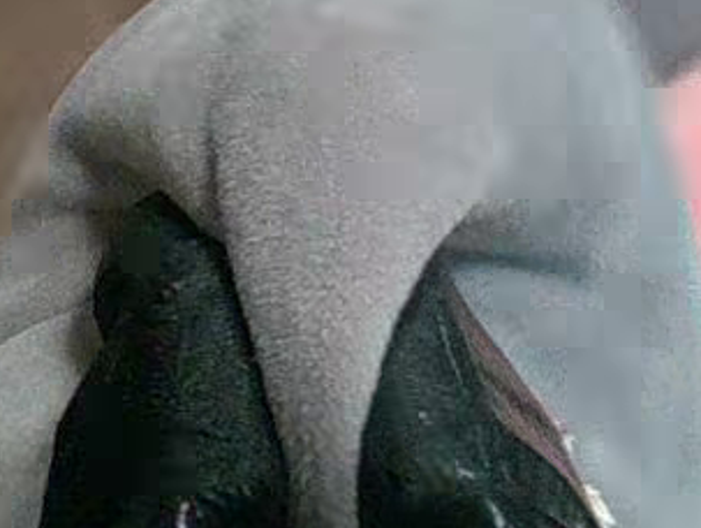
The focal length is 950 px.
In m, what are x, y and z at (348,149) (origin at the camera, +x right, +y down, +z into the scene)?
(0.000, -0.009, 0.072)

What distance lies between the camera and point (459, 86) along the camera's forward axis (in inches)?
3.35

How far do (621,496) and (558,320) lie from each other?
18mm

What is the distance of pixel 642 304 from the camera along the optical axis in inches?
4.51

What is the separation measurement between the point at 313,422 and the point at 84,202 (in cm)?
5.6

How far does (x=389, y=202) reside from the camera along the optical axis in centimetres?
7.0

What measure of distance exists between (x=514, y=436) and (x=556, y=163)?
1.49 inches

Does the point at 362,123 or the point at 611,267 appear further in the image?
the point at 611,267

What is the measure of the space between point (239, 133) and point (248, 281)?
1.4 centimetres

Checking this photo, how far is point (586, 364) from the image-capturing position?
101 millimetres

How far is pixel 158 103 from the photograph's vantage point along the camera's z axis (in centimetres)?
8.4

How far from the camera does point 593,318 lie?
0.344ft

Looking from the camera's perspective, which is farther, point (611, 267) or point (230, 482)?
point (611, 267)

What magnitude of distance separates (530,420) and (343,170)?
0.072 feet

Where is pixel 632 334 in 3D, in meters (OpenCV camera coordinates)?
(0.030, 0.007, 0.111)

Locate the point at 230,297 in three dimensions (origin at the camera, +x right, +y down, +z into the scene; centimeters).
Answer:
(-0.9, 0.2, 7.0)

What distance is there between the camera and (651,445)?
0.11 metres

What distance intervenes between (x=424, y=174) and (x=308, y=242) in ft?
0.04

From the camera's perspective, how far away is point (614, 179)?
111 millimetres

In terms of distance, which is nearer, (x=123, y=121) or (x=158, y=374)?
(x=158, y=374)

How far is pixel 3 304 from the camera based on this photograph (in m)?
0.11
